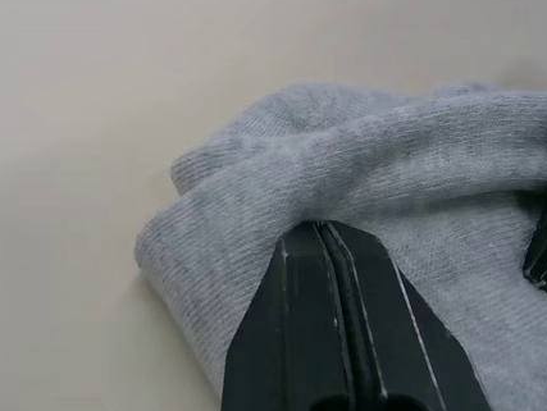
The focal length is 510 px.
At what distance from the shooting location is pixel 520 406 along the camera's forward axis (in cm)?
8.2

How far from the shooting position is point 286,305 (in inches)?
2.55

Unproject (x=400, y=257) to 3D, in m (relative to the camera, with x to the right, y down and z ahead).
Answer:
(0.025, 0.010, 0.101)

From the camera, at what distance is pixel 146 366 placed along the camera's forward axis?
0.093 meters

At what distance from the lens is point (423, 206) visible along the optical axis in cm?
10.5

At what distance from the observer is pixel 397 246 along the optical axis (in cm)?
10.2

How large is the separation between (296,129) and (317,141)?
0.72 inches

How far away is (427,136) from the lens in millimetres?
103

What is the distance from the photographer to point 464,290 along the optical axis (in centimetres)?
9.9

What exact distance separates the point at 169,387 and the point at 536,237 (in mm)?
81

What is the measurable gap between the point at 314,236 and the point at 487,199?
0.050 m

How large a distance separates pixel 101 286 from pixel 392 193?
0.061 meters

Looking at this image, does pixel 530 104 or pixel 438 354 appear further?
pixel 530 104

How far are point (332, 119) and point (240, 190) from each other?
0.112 feet

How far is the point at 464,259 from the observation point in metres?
0.102

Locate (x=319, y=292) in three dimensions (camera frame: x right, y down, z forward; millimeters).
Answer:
(6, 12, 68)

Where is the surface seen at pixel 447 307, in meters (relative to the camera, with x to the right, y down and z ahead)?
(0.033, 0.019, 0.097)

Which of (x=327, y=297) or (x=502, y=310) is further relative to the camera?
(x=502, y=310)

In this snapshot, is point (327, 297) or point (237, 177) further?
point (237, 177)

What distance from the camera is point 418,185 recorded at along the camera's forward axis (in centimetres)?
10.3

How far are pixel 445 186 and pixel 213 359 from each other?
5.7 centimetres
